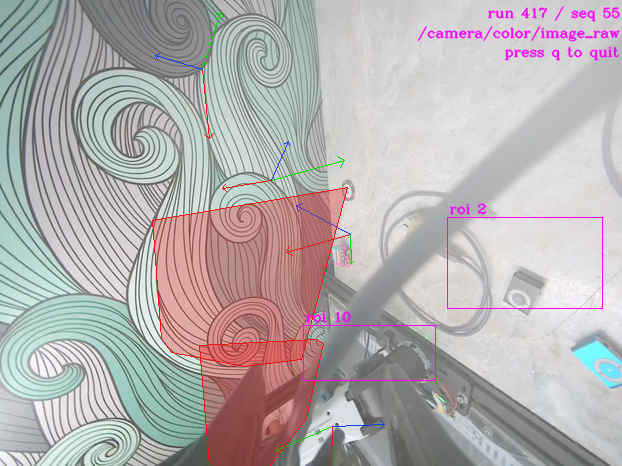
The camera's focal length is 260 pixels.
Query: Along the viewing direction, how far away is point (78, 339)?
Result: 0.452 meters
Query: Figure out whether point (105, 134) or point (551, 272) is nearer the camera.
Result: point (551, 272)
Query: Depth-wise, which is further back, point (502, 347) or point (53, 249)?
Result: point (53, 249)
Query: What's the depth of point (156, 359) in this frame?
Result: 0.526 meters
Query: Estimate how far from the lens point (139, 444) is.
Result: 0.552 meters
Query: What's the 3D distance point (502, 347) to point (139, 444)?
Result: 0.689 meters
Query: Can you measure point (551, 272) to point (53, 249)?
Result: 0.654 meters
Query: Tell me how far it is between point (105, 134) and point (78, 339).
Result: 0.317 meters
